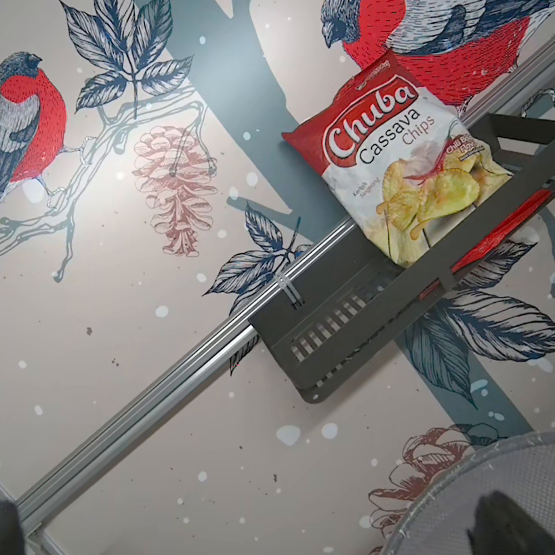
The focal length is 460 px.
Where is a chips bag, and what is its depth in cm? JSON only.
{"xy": [391, 150], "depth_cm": 55.1}
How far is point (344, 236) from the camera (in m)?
0.590
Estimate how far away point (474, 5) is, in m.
0.642
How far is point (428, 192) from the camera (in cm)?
53.5
